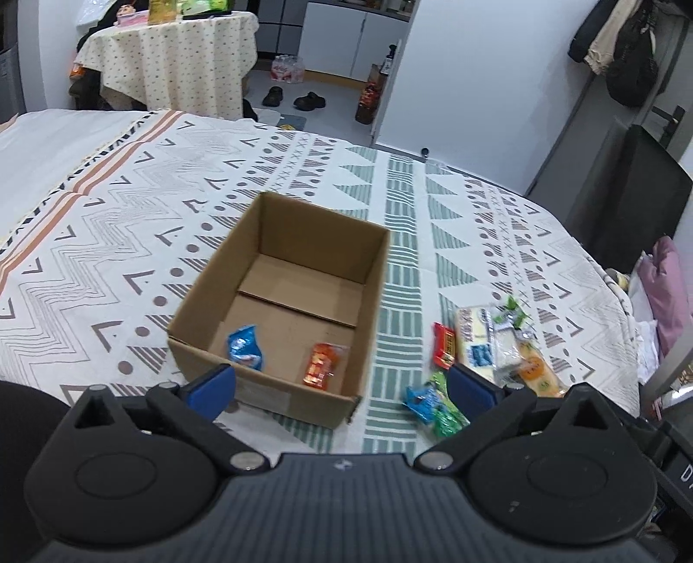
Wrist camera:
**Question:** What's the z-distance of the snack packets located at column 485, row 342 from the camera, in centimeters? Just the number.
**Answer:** 34.2

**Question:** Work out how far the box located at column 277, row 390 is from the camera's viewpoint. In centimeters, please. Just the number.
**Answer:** 21.7

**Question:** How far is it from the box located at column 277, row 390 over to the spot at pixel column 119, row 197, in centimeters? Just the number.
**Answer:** 44.8

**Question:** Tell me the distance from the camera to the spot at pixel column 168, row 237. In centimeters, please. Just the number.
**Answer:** 39.3

